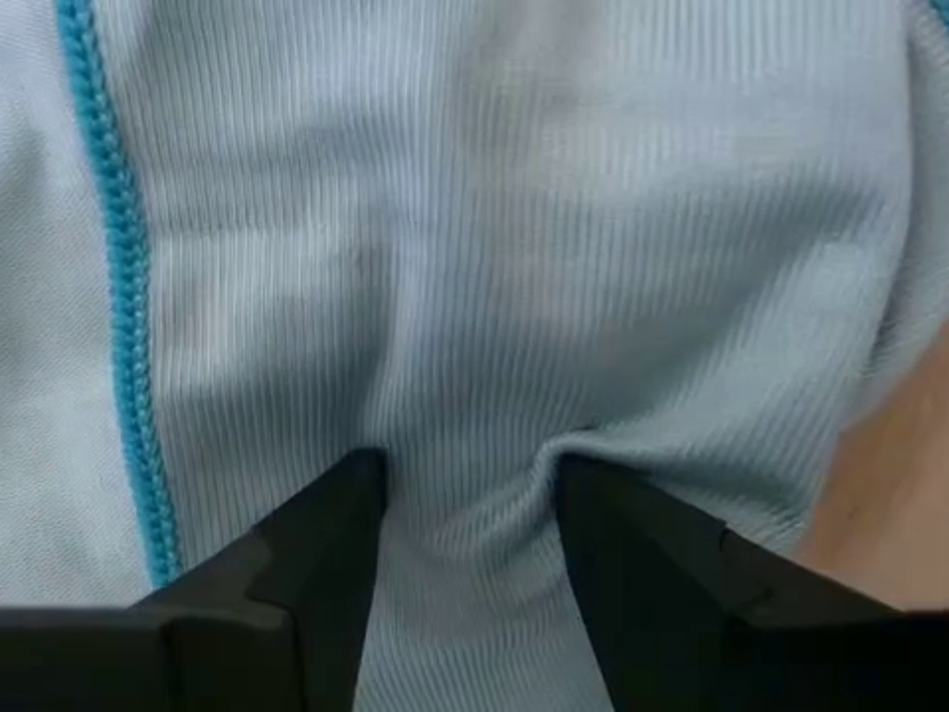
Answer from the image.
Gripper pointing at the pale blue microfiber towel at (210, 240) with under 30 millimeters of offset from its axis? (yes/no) no
